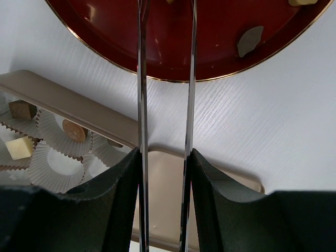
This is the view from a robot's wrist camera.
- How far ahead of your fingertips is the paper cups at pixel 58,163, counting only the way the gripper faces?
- 2.4 inches
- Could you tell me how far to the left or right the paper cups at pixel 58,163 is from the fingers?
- left by 6.0 inches
